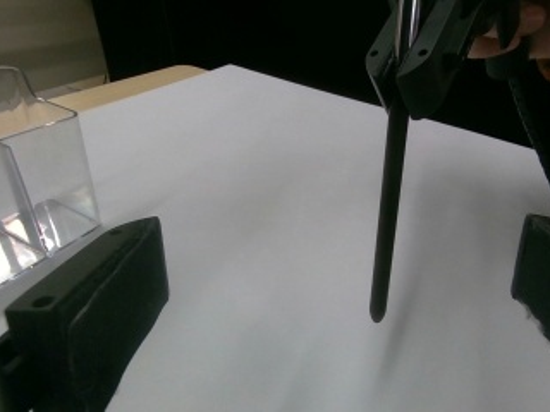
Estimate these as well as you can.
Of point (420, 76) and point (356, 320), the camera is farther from point (356, 320).
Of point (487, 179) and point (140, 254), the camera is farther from point (487, 179).
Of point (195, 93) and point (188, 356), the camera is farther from point (195, 93).
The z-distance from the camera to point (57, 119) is 24 cm.
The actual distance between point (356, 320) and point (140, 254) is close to 18 cm.
